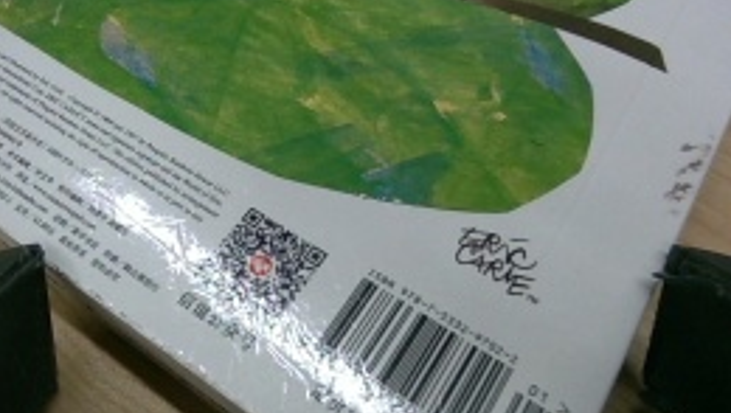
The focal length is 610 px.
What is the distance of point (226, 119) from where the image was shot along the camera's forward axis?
0.309ft

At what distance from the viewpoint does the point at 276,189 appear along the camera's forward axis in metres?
0.089

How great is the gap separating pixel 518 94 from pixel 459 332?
42 millimetres

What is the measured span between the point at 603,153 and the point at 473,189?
2.2 cm

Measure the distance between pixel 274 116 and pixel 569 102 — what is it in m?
0.047

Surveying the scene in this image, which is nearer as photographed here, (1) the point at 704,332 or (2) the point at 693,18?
(1) the point at 704,332

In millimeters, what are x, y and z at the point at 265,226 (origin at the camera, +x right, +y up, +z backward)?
(-14, -3, -86)

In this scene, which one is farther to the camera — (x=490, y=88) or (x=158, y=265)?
(x=490, y=88)

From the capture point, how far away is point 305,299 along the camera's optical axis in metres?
0.081

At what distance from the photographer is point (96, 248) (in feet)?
0.268

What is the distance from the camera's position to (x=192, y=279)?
0.081 meters

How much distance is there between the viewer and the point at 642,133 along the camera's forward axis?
0.101 meters

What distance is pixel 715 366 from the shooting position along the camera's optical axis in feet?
0.251

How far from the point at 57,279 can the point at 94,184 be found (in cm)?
1.5

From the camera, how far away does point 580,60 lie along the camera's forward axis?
107mm

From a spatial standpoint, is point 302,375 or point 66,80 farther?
point 66,80

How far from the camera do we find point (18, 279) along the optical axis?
68 mm

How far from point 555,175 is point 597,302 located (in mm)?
20

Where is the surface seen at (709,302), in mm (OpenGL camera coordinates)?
(40, -11, -77)

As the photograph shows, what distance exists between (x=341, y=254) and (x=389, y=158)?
0.018m

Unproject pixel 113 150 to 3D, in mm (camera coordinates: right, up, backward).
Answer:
(-39, 9, -90)
